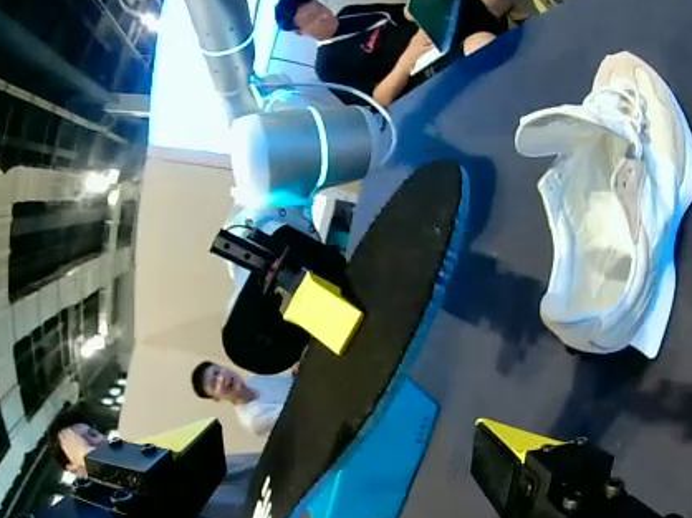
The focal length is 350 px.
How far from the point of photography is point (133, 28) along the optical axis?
3.881 m

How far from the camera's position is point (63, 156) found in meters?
3.614

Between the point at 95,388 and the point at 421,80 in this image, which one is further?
the point at 95,388

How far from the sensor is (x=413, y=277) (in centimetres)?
12.6

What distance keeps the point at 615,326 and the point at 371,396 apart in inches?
7.90

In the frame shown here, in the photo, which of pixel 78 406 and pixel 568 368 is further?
pixel 78 406

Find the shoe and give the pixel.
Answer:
(618, 217)

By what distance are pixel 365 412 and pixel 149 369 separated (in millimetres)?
2853

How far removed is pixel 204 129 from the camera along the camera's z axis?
6.259ft

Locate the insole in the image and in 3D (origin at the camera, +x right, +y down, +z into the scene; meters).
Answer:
(370, 318), at (0.010, 0.024, 0.141)

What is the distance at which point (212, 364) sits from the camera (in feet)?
5.210

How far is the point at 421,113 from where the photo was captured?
30.13 inches

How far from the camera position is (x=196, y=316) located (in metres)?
2.487

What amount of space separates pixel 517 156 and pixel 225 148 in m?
1.969

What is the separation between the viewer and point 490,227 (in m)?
0.472

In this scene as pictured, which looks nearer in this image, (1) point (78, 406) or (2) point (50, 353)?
(2) point (50, 353)

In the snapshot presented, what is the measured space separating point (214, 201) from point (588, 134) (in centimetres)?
234.2

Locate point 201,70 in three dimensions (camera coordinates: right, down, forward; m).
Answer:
(-0.785, -1.052, 1.604)

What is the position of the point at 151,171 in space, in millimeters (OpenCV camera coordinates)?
(-1328, -630, 2093)
